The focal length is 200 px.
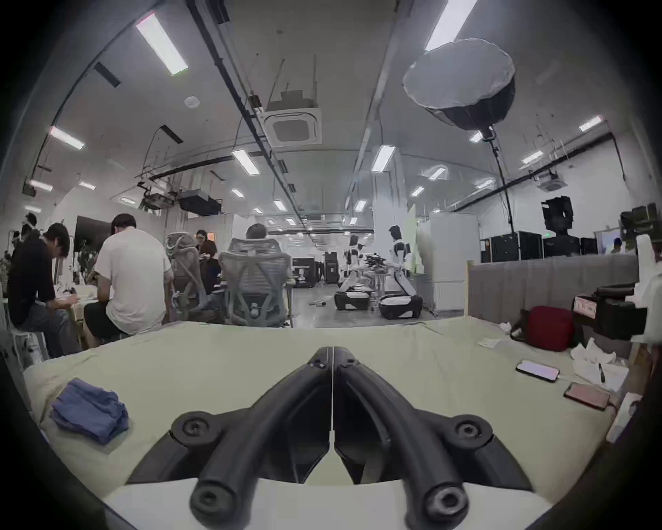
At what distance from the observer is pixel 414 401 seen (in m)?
0.379

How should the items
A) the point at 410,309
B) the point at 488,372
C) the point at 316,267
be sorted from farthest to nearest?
the point at 316,267
the point at 410,309
the point at 488,372

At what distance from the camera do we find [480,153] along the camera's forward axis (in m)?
4.687

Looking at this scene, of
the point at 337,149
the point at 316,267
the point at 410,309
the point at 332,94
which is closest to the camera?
the point at 410,309

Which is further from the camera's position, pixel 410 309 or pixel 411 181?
pixel 411 181

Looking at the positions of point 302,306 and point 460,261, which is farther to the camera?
point 302,306

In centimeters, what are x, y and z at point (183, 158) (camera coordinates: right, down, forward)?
(-494.9, -357.5, 466.1)

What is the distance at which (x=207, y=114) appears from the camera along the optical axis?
3.416 m

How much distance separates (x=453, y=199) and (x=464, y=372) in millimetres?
8284

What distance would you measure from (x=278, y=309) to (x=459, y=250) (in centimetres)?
302.0

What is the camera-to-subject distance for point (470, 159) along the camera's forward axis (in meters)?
5.193

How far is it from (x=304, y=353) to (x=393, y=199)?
604.5 cm

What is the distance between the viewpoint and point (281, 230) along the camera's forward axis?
7.707 meters

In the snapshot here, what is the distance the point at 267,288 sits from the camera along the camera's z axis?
1.367m

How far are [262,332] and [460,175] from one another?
818.7 cm

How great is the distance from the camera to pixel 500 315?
78.5 centimetres

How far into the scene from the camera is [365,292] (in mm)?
4123

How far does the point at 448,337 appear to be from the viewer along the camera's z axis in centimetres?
77.1

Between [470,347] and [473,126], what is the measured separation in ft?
4.390

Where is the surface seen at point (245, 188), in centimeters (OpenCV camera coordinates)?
(-345.9, -307.5, 702.4)

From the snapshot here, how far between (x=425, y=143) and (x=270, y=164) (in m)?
4.768

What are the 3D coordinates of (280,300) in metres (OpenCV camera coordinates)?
(-0.395, 0.267, 1.473)
